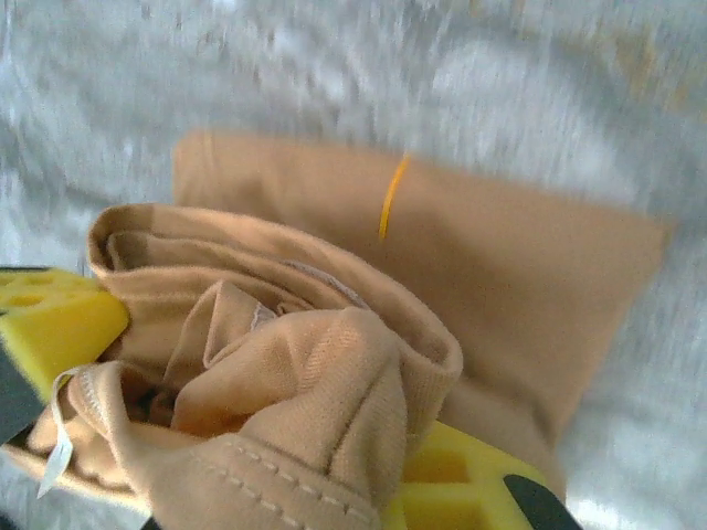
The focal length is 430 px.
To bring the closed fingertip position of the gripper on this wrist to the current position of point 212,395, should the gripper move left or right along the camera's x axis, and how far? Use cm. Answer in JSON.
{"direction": "left", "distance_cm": 2.9}

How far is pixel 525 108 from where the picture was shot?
14.6 centimetres

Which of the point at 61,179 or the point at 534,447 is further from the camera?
the point at 61,179

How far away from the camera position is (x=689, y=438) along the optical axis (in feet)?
0.418

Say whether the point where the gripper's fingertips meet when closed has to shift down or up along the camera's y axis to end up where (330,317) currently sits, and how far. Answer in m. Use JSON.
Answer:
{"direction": "up", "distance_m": 0.026}

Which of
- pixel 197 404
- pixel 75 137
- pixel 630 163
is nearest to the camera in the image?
pixel 197 404

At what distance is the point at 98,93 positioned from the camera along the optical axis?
287 millimetres

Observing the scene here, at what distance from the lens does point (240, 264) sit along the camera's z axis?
0.508 feet

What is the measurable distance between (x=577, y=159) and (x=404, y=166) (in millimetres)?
60

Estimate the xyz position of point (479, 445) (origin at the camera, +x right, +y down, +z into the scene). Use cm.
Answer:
(2.1, 3.0, 7.2)

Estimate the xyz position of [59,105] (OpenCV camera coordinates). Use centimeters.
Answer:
(-22.0, -11.9, 31.7)

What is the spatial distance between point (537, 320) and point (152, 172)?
23.0 centimetres

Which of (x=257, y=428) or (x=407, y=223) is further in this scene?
(x=407, y=223)

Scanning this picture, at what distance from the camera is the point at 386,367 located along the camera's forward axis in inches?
2.64

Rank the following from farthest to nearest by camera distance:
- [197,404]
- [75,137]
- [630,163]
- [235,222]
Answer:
[75,137], [235,222], [630,163], [197,404]

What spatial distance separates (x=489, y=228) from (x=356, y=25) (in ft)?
0.336

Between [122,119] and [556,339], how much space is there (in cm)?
27.9

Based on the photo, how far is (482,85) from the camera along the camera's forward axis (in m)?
0.153

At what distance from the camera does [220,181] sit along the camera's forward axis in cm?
22.0

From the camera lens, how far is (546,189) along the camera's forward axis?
0.144 metres

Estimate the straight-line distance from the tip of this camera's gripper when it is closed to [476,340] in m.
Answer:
0.074

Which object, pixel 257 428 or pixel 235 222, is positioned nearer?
pixel 257 428

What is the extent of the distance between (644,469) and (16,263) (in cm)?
46.6

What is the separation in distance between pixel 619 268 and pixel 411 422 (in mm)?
95

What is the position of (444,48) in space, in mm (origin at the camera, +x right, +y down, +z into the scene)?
(33, -81, 159)

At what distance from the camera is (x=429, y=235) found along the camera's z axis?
16.1cm

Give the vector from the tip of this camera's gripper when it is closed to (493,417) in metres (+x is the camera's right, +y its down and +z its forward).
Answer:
(0.045, 0.015, 0.049)
